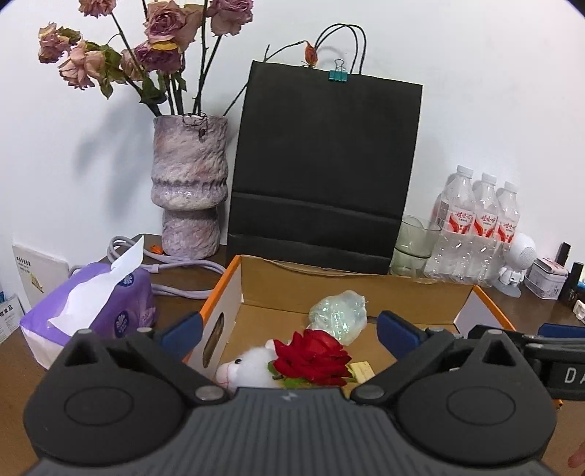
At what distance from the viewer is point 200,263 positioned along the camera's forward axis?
0.42m

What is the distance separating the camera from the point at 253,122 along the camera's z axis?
35.7 centimetres

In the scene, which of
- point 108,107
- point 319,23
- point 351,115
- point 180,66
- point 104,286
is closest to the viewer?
point 104,286

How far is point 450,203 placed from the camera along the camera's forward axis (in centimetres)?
43.0

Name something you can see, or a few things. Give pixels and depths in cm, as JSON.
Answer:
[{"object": "black paper bag", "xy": [325, 165], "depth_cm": 37.2}, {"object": "purple tissue pack", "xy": [91, 308], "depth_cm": 17.1}, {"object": "white plush toy", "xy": [245, 368], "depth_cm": 19.4}, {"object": "red rose", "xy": [311, 357], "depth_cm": 17.1}]

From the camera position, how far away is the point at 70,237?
0.60m

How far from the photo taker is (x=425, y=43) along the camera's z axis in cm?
36.2

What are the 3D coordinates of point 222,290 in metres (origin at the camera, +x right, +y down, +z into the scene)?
(-0.067, 0.044, 0.263)

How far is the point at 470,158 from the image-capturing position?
0.44m

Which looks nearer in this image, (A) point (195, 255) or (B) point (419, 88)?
(B) point (419, 88)

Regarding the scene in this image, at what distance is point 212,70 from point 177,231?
30.8 cm

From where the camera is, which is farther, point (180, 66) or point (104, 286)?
point (180, 66)

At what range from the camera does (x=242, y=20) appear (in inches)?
10.06

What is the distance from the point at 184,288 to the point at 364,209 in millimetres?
284

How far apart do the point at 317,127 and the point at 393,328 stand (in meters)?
0.31

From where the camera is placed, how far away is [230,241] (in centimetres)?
41.4

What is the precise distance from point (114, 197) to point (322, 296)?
0.53 meters

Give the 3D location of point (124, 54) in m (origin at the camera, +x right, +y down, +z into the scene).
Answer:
(-0.275, -0.317, 0.306)
